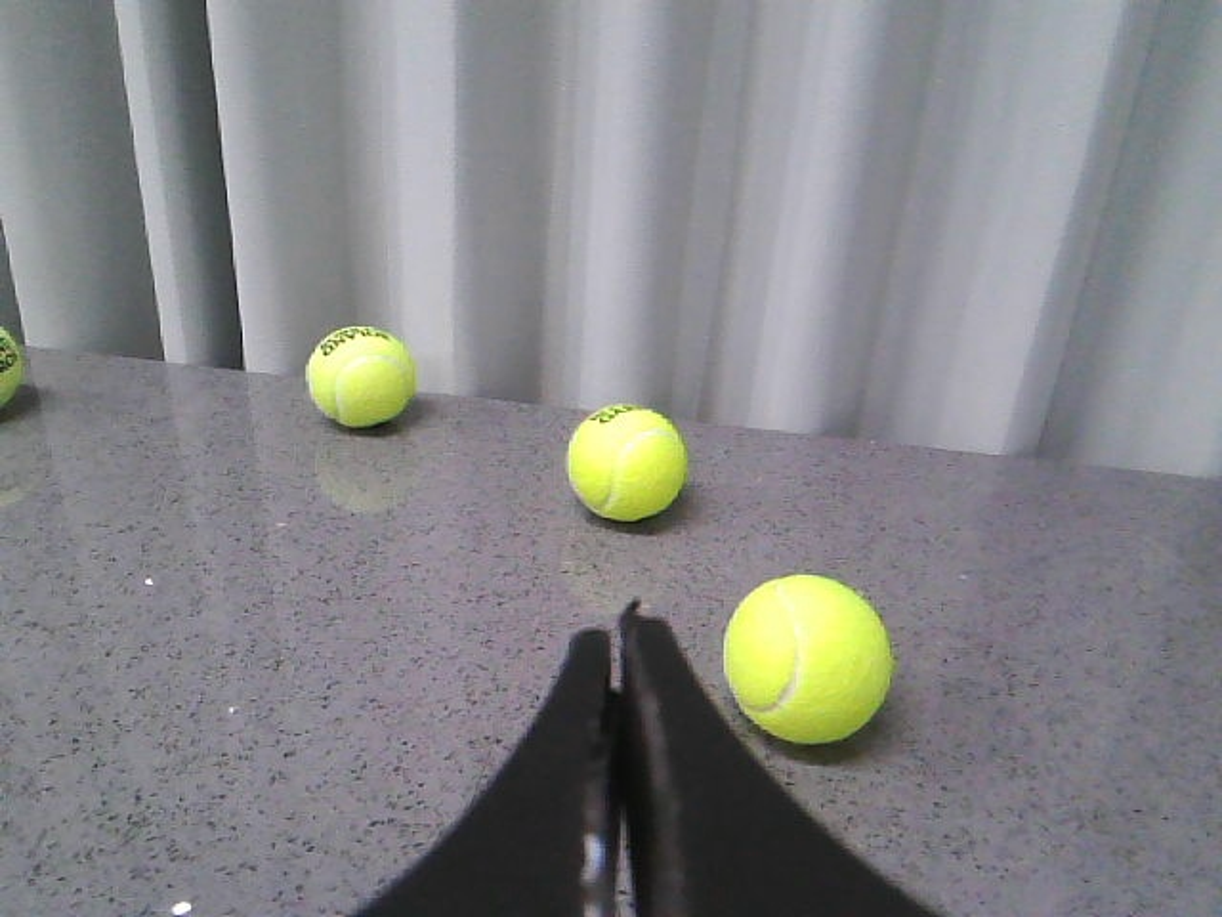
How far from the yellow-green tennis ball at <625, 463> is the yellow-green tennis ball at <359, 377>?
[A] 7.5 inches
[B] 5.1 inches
A
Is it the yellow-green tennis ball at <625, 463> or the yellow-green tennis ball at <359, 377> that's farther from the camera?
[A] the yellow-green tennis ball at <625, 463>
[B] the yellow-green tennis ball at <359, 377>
B
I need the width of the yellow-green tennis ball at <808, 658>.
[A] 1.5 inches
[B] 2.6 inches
B
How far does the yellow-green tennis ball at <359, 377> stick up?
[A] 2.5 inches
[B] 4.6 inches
A
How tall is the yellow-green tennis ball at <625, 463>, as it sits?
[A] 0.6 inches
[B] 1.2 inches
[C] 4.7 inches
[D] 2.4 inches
D
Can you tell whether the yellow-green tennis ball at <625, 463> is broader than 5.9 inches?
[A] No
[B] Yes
A
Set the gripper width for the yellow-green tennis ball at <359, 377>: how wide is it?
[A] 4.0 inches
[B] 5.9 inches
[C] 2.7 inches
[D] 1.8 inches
C
